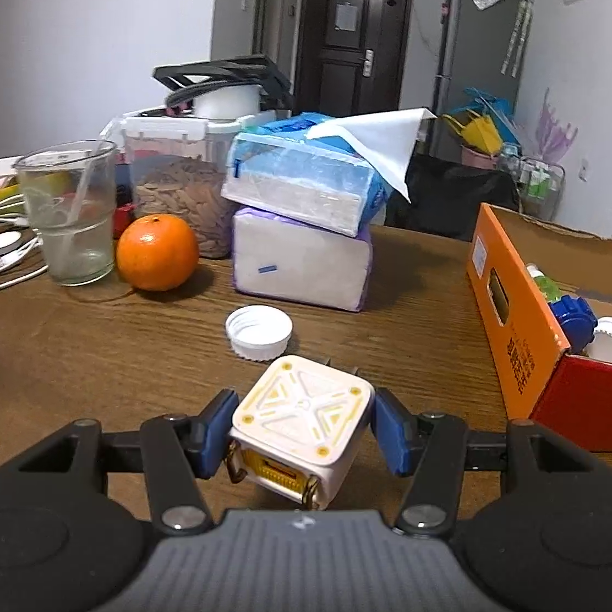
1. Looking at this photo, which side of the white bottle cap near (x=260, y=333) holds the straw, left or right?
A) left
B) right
A) left
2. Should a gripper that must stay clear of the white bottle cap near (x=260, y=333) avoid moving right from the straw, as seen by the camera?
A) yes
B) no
A) yes
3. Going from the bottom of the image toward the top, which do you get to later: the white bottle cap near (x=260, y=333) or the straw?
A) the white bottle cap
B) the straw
B) the straw
